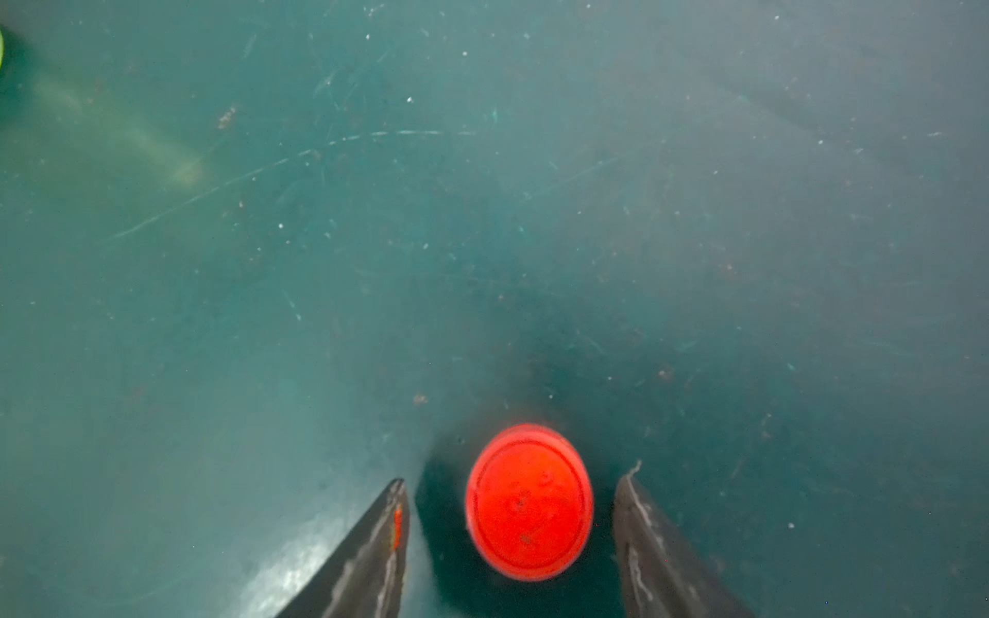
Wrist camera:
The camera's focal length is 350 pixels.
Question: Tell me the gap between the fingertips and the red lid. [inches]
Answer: 0.5 inches.

